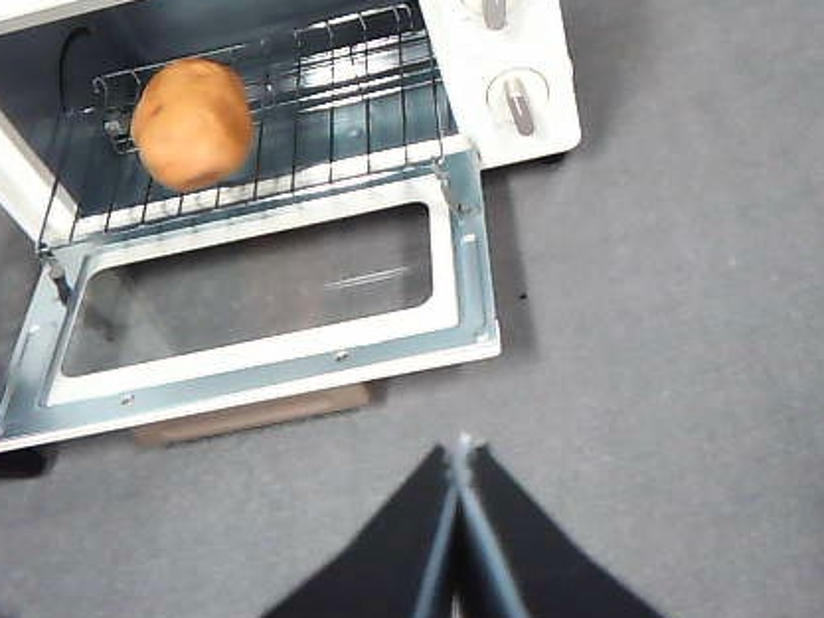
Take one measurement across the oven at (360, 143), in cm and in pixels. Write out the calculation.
Physical size ~ 36.0 cm
Opposite edges: (28, 239), (571, 83)
Size in the image = sqrt((571 - 28)**2 + (239 - 83)**2) = 565 px
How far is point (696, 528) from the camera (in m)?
0.419
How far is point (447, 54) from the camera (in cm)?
50.0
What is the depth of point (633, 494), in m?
0.435
